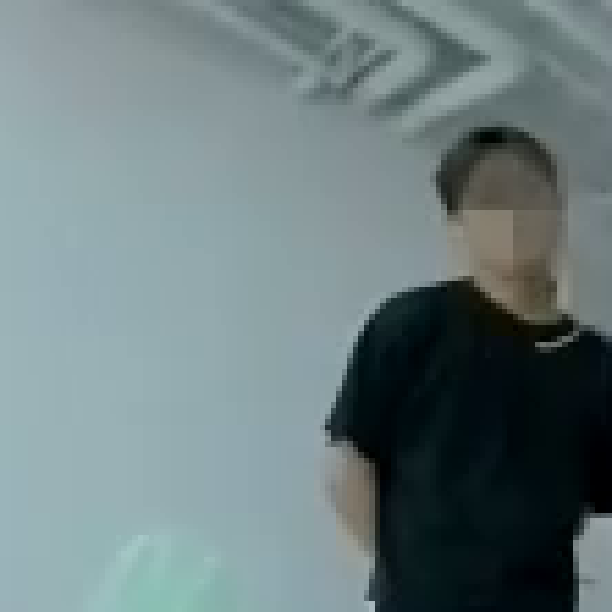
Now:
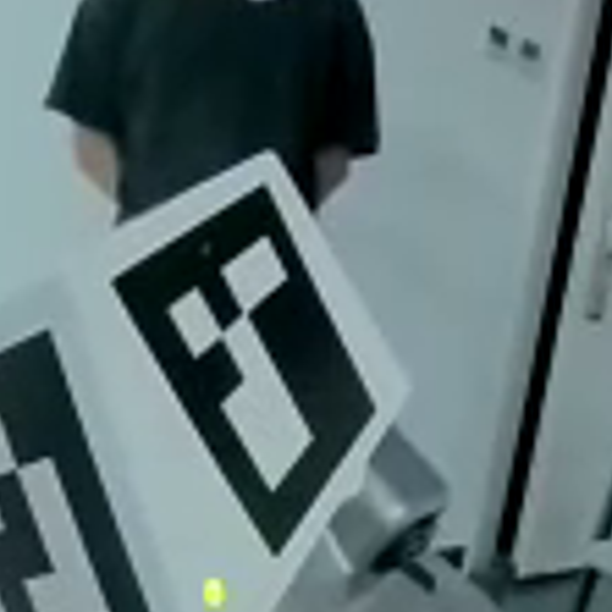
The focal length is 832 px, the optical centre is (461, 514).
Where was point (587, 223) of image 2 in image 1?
hidden
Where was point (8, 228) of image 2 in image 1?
out of view
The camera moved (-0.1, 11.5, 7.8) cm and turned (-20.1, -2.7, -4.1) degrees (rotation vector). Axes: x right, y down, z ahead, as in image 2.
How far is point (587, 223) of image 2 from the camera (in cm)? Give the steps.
In image 1: hidden, so can't triangulate
Depth ≈ 238.8 cm
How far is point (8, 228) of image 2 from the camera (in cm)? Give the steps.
In image 1: out of view, so can't triangulate
Depth ≈ 157.4 cm
